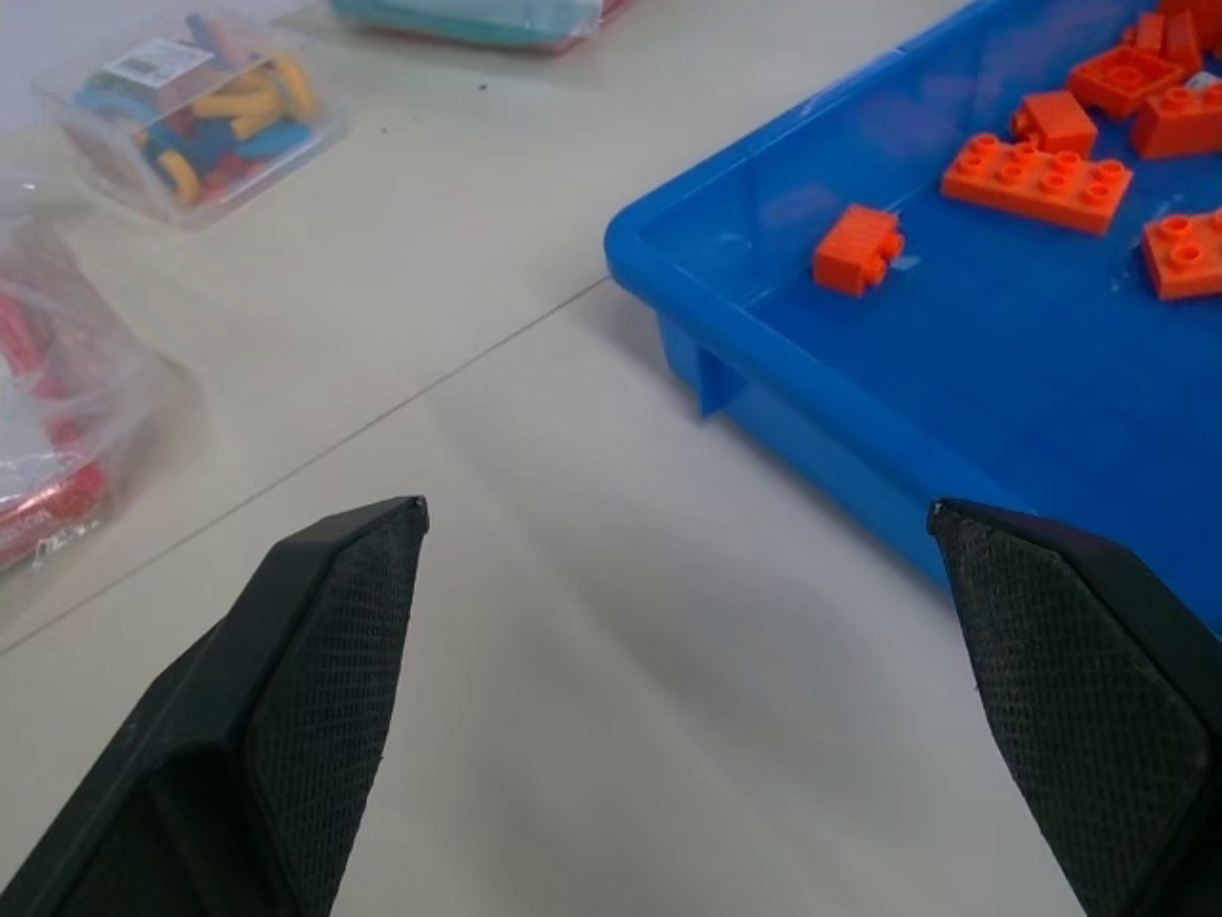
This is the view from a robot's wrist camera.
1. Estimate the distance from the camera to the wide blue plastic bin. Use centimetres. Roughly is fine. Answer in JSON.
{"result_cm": 24}
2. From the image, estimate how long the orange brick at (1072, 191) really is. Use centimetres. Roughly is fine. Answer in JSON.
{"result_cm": 6}
